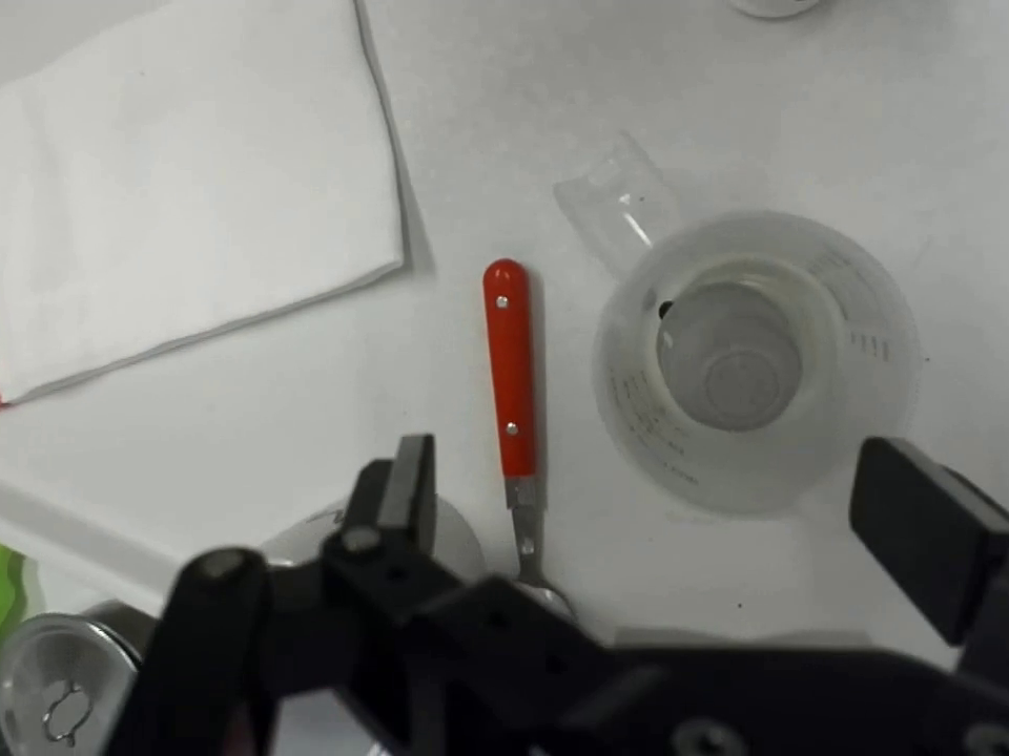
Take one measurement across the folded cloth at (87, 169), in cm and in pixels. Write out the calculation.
Physical size: about 14.5 cm
Endpoints: (51, 64), (151, 354)
Size in the image = sqrt((151 - 51)^2 + (354 - 64)^2) = 307 px
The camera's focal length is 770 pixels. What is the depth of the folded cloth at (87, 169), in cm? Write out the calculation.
Distance from the camera = focal length * physical size / size in the image = 770 * 14.5 / 307 = 36.4 cm
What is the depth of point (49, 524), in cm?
38.9
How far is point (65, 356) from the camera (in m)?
0.378
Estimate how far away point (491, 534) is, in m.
0.332
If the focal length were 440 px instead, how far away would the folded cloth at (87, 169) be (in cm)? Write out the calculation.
Distance from the camera = focal length * physical size / size in the image = 440 * 14.5 / 307 = 20.8 cm
